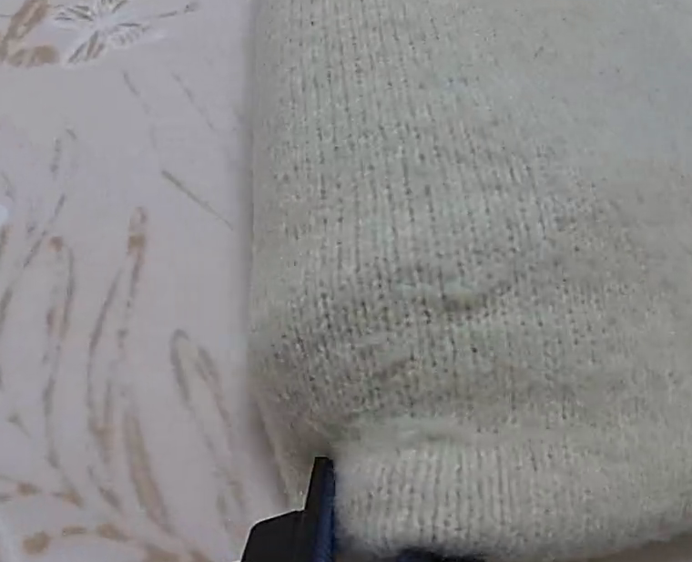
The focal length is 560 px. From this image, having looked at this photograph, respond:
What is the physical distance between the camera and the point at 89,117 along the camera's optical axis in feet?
0.679

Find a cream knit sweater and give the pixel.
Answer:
[509,248]

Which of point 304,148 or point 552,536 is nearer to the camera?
point 552,536

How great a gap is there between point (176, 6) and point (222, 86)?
0.242 feet

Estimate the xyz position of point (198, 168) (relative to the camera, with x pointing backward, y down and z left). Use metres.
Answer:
(-0.197, -0.041, 0.054)

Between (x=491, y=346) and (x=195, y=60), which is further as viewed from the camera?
(x=195, y=60)

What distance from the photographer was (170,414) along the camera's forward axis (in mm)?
149

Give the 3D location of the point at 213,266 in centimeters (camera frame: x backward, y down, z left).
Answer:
(-17.6, -0.5, 4.2)

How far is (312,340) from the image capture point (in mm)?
109

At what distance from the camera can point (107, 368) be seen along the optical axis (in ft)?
0.505

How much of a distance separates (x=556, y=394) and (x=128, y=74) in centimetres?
21.4

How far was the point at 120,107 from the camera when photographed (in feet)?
0.694

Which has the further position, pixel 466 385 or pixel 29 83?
pixel 29 83

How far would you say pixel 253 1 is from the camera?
26.0 cm

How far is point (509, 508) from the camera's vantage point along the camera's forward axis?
95mm

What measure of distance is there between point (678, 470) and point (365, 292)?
0.081 metres

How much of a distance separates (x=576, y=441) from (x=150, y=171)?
166 mm

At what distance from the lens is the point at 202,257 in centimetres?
17.8
